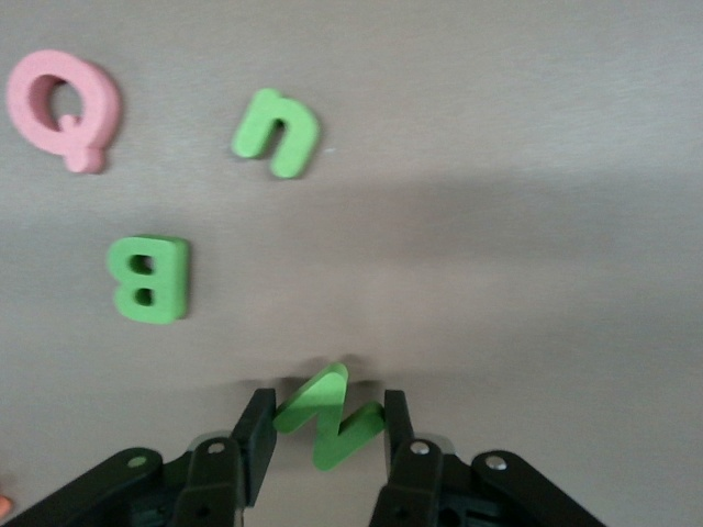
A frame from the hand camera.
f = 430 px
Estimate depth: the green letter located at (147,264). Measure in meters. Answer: Estimated at 0.157m.
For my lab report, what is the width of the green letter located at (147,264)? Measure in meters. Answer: Around 0.025m, I'd say.
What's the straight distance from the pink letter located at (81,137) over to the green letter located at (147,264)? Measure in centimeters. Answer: Roughly 4.8cm.
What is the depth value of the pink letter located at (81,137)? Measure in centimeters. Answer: The pink letter located at (81,137) sits about 14.2cm away.
